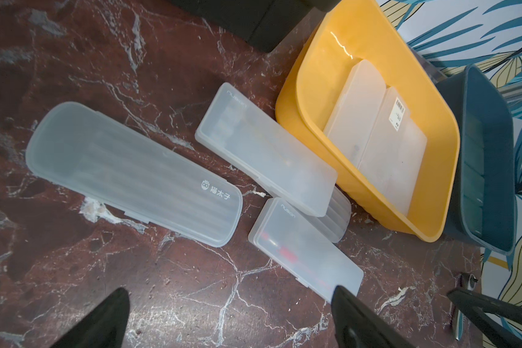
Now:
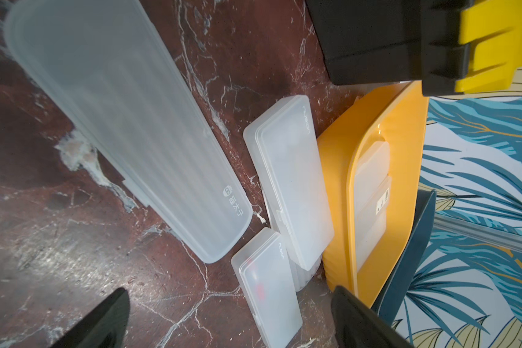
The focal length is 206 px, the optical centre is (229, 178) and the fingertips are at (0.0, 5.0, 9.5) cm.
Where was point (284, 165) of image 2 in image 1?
[239, 142]
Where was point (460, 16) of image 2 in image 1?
out of view
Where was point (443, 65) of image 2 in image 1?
out of view
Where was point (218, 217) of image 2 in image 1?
[212, 208]
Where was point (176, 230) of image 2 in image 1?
[182, 232]
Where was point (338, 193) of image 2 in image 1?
[313, 136]
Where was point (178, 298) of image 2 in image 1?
[214, 285]
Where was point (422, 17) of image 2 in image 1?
out of view
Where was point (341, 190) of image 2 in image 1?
[311, 133]
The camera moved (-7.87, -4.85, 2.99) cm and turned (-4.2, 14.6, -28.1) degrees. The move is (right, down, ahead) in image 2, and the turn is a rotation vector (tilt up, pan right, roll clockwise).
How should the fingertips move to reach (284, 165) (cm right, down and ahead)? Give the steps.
Same point in image 1: (239, 142)
Lens distortion: small
Without the rotation = (239, 142) rotated by (4.2, -14.6, 28.1) degrees = (208, 123)
Parallax in x = 208 - 284 = -76 px
Pixels from centre = 208 - 229 = -21 px
Depth = (focal length * move right - pixels from centre * move ahead) / parallax = (206 * (-7.87) - (-21) * 2.99) / (-76) = (-1621.22 - (-62.79)) / (-76) = -1558.43 / (-76) = 20.5 cm
Right of the camera = (x - centre x) * depth / focal length = (284 - 229) * 20.5 / 206 = 5.5 cm
Down from the camera = (y - centre y) * depth / focal length = (165 - 178) * 20.5 / 206 = -1.3 cm
From the fingertips = (right, down, depth) - fingertips = (5.5, -1.3, 20.5) - (0.0, 5.0, 9.5) = (5.5, -6.3, 11.0) cm
Between the fingers? no
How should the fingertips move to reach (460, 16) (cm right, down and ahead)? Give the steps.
Same point in image 1: out of view, so can't triangulate
Depth ~ 14.5 cm
Right of the camera ~ 16.4 cm
Down from the camera ~ -10.8 cm
From the fingertips = (right, down, depth) - fingertips = (16.4, -10.8, 14.5) - (0.0, 5.0, 9.5) = (16.4, -15.8, 5.0) cm
Between the fingers? no
